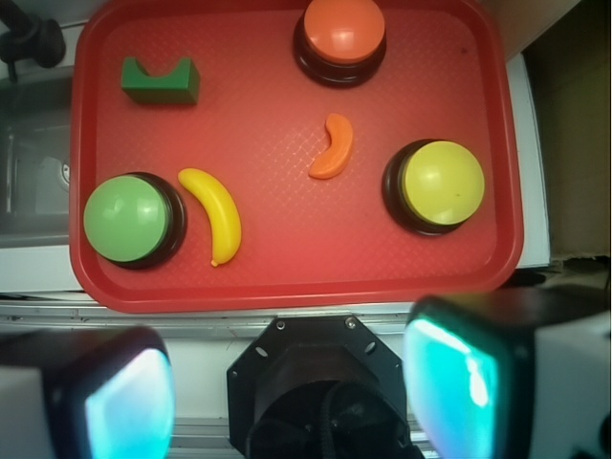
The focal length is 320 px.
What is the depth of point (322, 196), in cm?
29.8
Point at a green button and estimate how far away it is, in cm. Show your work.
Location: (126, 209)
Edges: (126, 175), (126, 261)
Size in pixels = 261 − 175 = 86 px
Actual size ≈ 7.2 cm
Depth = focal length × actual size / size in pixels = 320 × 7.2 / 86 = 26.8 cm
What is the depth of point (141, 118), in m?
0.294
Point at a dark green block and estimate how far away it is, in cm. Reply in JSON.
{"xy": [179, 86], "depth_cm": 27.3}
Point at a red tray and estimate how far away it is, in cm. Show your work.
Location: (323, 243)
Edges: (72, 156), (515, 156)
Size in pixels = 515 − 72 = 443 px
Actual size ≈ 42.0 cm
Depth = focal length × actual size / size in pixels = 320 × 42.0 / 443 = 30.3 cm
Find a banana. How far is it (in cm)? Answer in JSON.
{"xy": [201, 184], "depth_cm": 27.8}
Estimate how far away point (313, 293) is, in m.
0.287
